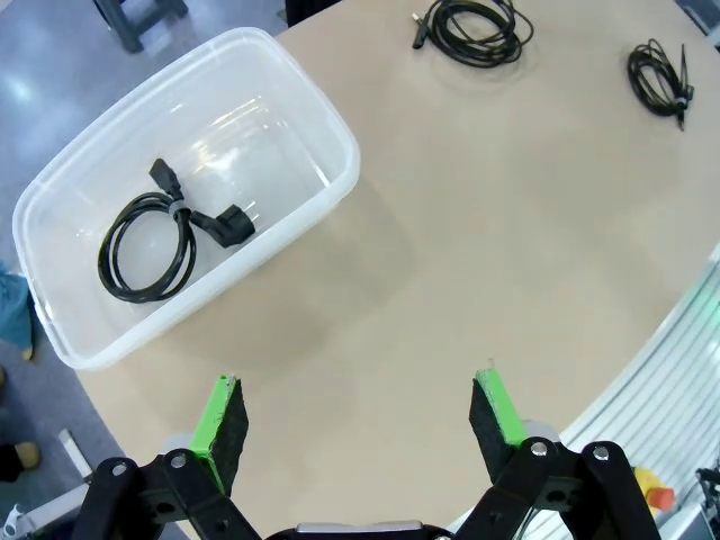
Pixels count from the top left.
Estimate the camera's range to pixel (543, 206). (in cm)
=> 43.6 cm
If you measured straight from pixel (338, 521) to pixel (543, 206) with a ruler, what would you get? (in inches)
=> 16.7 in
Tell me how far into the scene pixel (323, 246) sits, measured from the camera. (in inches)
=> 16.8 in
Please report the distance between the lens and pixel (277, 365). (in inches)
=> 16.2 in
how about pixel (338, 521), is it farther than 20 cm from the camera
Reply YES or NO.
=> YES
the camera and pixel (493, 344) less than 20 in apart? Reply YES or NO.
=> YES
